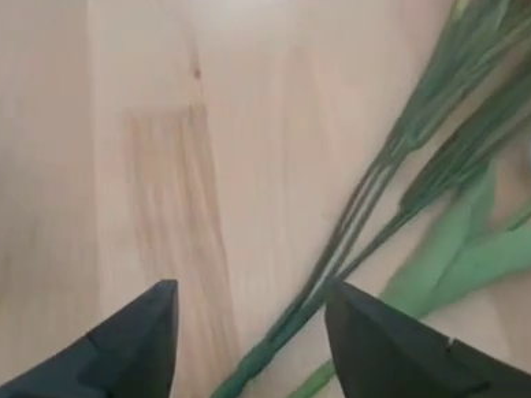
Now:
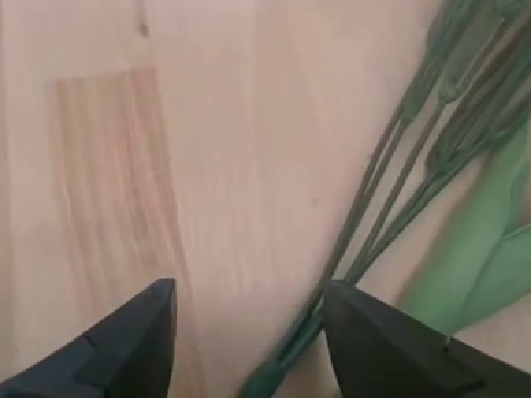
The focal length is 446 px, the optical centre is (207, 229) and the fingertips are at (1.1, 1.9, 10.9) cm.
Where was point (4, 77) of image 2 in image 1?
[91, 105]
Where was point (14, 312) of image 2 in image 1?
[99, 290]
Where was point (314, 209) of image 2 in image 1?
[324, 221]
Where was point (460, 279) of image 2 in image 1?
[428, 277]
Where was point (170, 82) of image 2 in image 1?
[216, 116]
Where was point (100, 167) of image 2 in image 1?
[163, 180]
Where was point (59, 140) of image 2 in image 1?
[132, 157]
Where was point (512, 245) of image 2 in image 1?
[472, 252]
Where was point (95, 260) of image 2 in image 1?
[158, 252]
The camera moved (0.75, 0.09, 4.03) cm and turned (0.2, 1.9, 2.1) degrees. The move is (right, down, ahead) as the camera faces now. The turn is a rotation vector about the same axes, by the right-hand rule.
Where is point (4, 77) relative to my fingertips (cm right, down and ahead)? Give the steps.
In image 1: (91, 105)
Lens distortion: small
Corrected for the turn = (91, 105) rotated by (-0.2, -1.9, -2.1) degrees = (71, 110)
Disparity in x = 71 - 4 = 67 px
Pixels from centre = 71 - 207 = -136 px
Depth = (focal length * move right - pixels from centre * move ahead) / disparity = (446 * 0.75 - (-136) * 4.03) / 67 = (334.5 - (-548.08)) / 67 = 882.58 / 67 = 13.2 cm
Right of the camera = (x - centre x) * depth / focal length = (4 - 207) * 13.2 / 446 = -6.0 cm
Down from the camera = (y - centre y) * depth / focal length = (77 - 229) * 13.2 / 446 = -4.5 cm
Offset = (right, down, depth) - fingertips = (-6.0, -4.5, 13.2) - (1.1, 1.9, 10.9) = (-7.1, -6.4, 2.3) cm
If I closed now, would that point be between the fingertips? no
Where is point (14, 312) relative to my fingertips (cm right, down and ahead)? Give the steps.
In image 1: (99, 290)
Lens distortion: small
Corrected for the turn = (99, 290) rotated by (-0.2, -1.9, -2.1) degrees = (86, 296)
Disparity in x = 86 - 14 = 72 px
Pixels from centre = 86 - 207 = -121 px
Depth = (focal length * move right - pixels from centre * move ahead) / disparity = (446 * 0.75 - (-121) * 4.03) / 72 = (334.5 - (-487.63)) / 72 = 822.13 / 72 = 11.4 cm
Right of the camera = (x - centre x) * depth / focal length = (14 - 207) * 11.4 / 446 = -4.9 cm
Down from the camera = (y - centre y) * depth / focal length = (312 - 229) * 11.4 / 446 = 2.1 cm
Offset = (right, down, depth) - fingertips = (-4.9, 2.1, 11.4) - (1.1, 1.9, 10.9) = (-6.0, 0.2, 0.5) cm
If I closed now, would that point be between the fingertips? no
